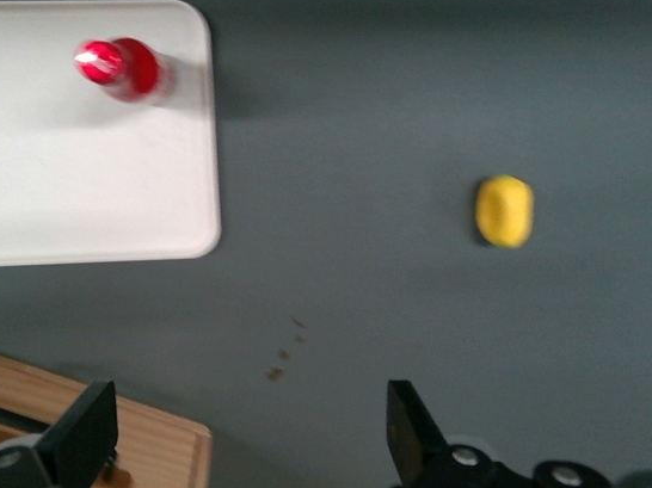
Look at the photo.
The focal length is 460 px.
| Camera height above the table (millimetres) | 507 |
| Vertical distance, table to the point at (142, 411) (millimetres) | 16 |
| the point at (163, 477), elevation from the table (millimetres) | 104 |
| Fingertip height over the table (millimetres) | 370 |
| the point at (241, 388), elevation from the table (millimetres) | 0 |
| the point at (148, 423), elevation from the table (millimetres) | 34 |
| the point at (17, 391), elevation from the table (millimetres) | 50 |
